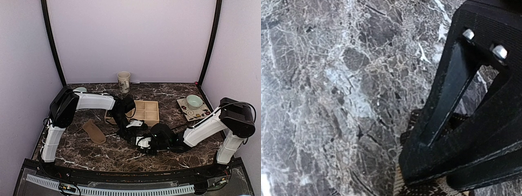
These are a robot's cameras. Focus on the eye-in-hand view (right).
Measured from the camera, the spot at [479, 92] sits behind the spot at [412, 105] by 26 mm.
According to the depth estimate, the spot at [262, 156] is 90 mm from the camera.
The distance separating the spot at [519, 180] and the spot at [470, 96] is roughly 84 mm.
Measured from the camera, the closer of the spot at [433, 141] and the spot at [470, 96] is the spot at [433, 141].
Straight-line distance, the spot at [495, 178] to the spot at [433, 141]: 31 mm.
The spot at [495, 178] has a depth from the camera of 74 mm.
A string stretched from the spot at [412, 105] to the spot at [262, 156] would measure 93 mm.
